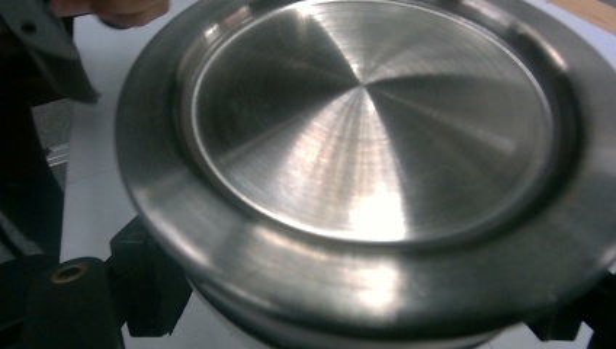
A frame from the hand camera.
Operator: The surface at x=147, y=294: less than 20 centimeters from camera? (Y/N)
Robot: Y.
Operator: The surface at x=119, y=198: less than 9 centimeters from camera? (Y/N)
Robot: N.
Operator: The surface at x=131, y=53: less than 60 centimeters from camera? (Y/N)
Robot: Y.
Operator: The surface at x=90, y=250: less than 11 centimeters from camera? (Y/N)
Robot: N.
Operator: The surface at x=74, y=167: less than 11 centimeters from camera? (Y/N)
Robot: N.
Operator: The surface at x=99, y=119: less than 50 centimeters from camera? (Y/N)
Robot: Y.
